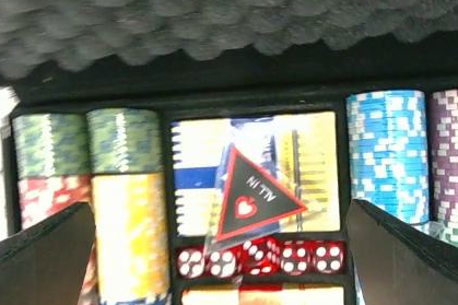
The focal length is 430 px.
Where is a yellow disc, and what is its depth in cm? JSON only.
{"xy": [129, 201], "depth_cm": 23.0}
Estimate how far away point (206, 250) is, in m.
0.237
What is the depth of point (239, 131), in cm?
24.1
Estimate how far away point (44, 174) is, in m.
0.235
